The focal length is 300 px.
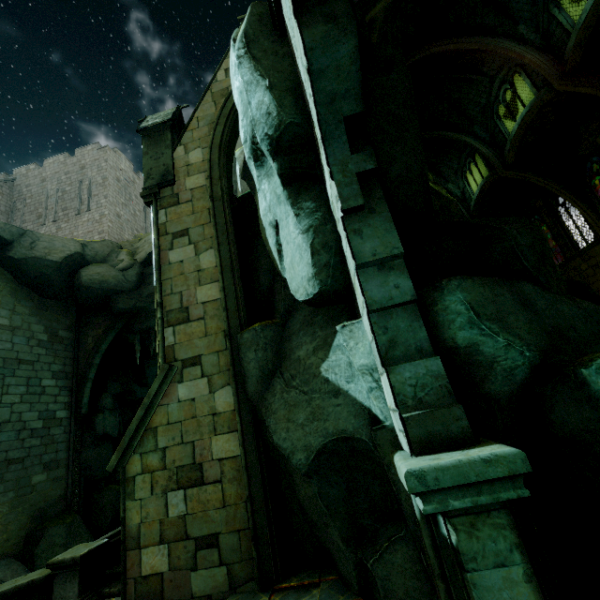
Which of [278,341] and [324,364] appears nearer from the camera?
[324,364]

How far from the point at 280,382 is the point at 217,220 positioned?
4.35 meters

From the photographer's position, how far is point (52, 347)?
17.9 metres

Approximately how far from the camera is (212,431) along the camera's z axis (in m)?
5.99

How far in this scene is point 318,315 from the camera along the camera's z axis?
18.3 feet

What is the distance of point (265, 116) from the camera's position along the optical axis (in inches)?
178

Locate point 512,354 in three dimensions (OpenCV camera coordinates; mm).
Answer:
(2267, 586, 3203)

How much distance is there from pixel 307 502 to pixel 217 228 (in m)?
6.06

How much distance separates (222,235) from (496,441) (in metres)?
6.51

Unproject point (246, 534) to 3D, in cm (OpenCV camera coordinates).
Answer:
(-96, 419, 535)

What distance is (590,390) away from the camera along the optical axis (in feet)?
8.79

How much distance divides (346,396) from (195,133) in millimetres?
8332

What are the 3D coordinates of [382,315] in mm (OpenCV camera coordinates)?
(973, 183, 3557)

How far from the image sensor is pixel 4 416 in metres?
14.6

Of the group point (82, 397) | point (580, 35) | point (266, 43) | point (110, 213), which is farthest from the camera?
point (110, 213)

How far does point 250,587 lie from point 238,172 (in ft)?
56.9

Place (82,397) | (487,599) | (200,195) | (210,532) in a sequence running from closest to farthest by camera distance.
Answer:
(487,599) < (210,532) < (200,195) < (82,397)

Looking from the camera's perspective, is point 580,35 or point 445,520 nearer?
point 445,520

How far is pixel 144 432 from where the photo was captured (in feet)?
20.4

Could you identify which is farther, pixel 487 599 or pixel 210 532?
pixel 210 532

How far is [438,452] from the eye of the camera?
9.12 ft

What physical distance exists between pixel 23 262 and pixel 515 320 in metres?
21.7

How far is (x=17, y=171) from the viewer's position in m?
27.7
